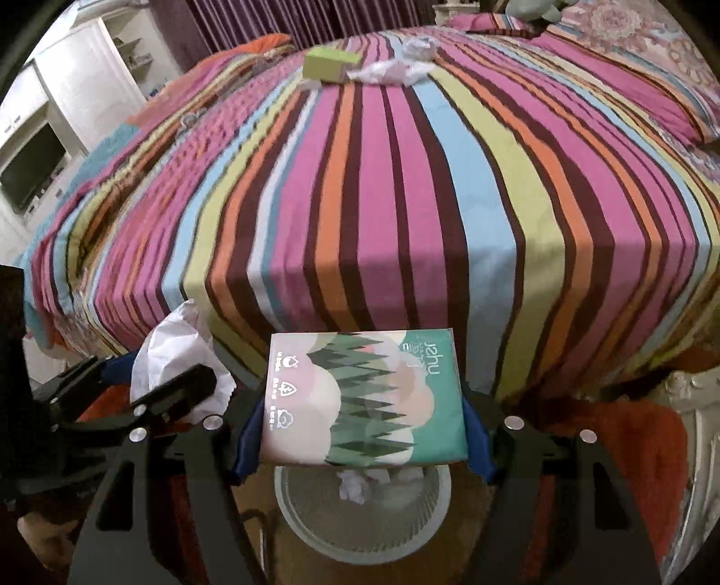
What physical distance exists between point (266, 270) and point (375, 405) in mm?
122

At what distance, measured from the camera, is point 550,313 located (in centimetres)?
15.5

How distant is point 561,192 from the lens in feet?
0.466

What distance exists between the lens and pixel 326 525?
32.8cm

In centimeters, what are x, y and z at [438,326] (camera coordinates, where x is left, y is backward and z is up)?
(-4.8, -17.3, -1.9)

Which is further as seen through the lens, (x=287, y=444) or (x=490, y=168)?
(x=490, y=168)

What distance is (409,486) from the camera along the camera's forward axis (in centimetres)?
37.9

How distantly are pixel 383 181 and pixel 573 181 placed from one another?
14.2 cm

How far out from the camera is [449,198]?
0.529 ft

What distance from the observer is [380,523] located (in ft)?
1.189

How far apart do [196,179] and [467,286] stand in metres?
0.335

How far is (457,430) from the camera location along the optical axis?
0.084m

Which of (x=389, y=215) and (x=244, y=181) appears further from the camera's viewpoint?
(x=244, y=181)

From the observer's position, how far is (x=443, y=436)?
0.273 ft

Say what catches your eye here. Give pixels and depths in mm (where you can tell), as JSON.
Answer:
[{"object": "white bin", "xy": [360, 531], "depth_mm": 340}, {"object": "green pack", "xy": [365, 396], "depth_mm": 93}, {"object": "white wrapper", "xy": [392, 72], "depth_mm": 266}, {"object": "striped bed", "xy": [405, 189], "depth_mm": 172}, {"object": "paper ball", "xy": [421, 47]}, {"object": "green box", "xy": [331, 65], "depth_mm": 313}]

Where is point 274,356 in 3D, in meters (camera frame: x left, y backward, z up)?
(0.036, -0.104, -0.024)

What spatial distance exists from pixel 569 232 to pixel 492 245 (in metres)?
0.056

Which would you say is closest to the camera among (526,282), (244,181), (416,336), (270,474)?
(416,336)
